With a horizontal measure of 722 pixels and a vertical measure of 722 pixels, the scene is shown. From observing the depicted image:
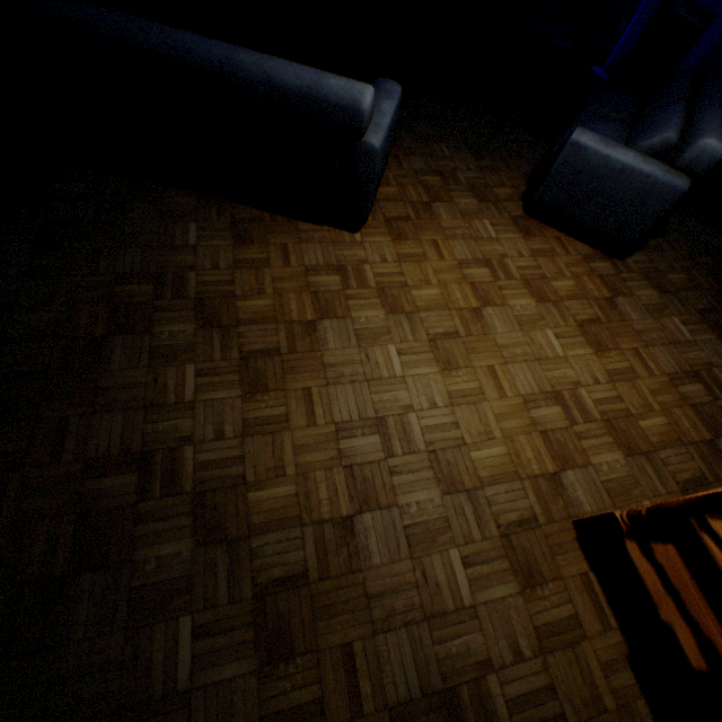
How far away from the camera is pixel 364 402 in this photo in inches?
85.9

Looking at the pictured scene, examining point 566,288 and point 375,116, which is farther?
point 566,288

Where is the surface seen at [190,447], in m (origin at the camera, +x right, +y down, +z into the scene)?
(-0.90, 0.45, 1.89)

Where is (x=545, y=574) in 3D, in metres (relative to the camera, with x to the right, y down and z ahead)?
(0.94, 1.09, 1.83)

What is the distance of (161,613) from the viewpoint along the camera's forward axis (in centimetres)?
152

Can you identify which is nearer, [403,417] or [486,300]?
[403,417]

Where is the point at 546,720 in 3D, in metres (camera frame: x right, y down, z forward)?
(0.79, 1.53, 1.54)

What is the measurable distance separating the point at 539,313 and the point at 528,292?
0.68 feet

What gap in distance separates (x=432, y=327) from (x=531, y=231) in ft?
5.40

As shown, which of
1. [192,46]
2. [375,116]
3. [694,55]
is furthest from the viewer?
[694,55]

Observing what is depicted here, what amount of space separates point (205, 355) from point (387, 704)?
1.91 m

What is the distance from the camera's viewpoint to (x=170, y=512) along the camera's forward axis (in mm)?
1722

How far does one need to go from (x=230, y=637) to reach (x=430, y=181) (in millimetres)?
3756

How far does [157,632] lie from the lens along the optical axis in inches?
58.7

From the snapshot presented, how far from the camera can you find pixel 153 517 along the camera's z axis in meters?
1.70

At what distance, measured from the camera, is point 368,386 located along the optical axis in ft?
7.35

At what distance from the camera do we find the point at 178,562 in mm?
1625

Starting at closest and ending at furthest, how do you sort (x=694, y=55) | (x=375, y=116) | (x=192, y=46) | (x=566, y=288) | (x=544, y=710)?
(x=544, y=710), (x=192, y=46), (x=375, y=116), (x=566, y=288), (x=694, y=55)

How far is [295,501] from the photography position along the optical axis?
1832 mm

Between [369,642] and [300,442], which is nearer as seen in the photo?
[369,642]

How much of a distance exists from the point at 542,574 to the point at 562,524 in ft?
1.00

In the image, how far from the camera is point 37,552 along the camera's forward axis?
5.14 ft

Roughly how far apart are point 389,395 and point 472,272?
4.51 feet
